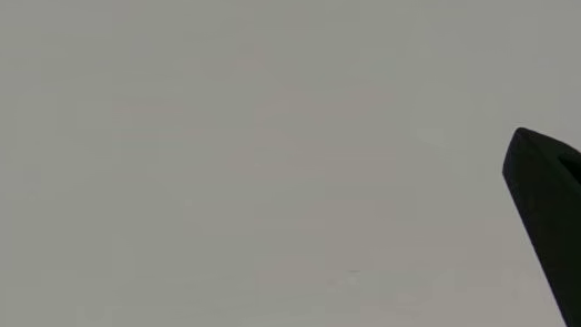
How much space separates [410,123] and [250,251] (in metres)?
0.130

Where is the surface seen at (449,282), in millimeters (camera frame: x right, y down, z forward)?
(85, 65, 404)

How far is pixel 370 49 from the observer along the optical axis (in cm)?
47.8

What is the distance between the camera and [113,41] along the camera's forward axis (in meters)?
0.467

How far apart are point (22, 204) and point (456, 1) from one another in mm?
314

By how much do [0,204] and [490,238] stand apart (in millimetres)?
283

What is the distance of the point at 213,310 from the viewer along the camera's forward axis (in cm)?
38.5

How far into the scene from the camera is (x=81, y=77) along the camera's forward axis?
1.481 feet

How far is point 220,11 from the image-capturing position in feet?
1.590

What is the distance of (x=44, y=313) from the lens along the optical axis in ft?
1.232

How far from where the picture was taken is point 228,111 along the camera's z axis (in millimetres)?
447

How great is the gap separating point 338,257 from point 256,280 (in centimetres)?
4.8

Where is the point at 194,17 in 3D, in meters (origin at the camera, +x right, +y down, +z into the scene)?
(-0.066, -0.099, 0.481)

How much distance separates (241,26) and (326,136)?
0.100 metres

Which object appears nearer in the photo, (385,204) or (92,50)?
(385,204)

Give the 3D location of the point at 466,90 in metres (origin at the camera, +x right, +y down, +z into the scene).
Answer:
(0.108, -0.046, 0.468)

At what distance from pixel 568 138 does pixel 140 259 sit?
0.874 ft

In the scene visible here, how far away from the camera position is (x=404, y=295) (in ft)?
1.307

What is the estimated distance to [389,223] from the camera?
419 mm
